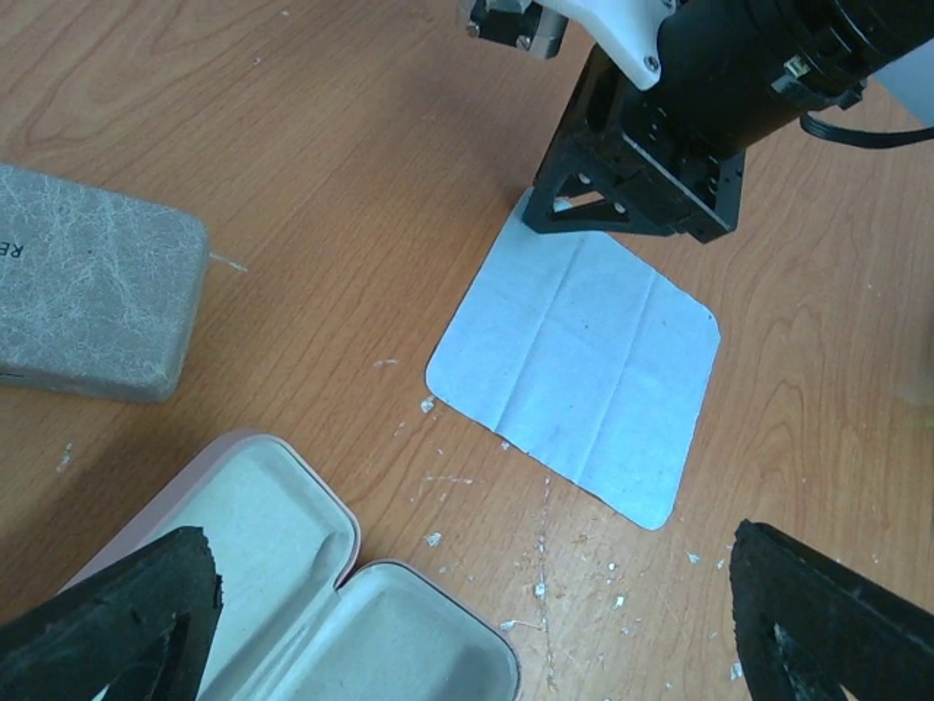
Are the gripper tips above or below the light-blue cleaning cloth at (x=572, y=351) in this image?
Below.

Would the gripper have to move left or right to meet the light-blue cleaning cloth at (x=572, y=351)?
Right.

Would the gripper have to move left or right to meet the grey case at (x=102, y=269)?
Left.

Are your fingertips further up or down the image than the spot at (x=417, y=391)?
Down.

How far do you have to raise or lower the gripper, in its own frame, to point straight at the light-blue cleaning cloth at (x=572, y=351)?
4.8 cm down.

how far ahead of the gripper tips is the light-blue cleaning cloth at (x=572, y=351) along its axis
18.9 cm.

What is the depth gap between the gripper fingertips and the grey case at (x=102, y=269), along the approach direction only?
10.4 cm.

